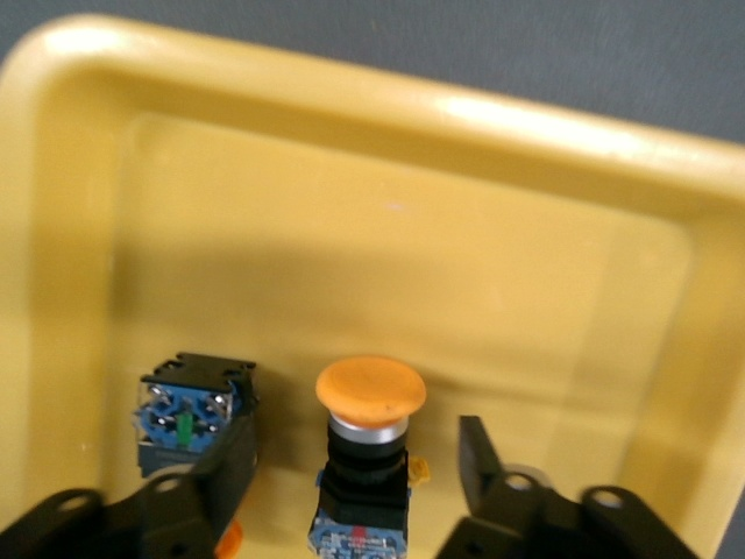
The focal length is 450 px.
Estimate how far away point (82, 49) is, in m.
0.135
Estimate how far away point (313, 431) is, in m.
0.189
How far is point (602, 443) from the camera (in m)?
0.182
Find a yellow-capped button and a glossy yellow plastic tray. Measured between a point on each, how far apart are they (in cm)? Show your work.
Yellow-capped button: at (370, 393), depth ≈ 15.2 cm
Glossy yellow plastic tray: at (291, 212), depth ≈ 17.0 cm
Difference in the image plane ≈ 7.0 cm
Depth difference = 17.0 - 15.2 = 1.8 cm
Distance = √(difference in the image plane² + depth difference²) = √(7.0² + 1.8²) = 7.2 cm
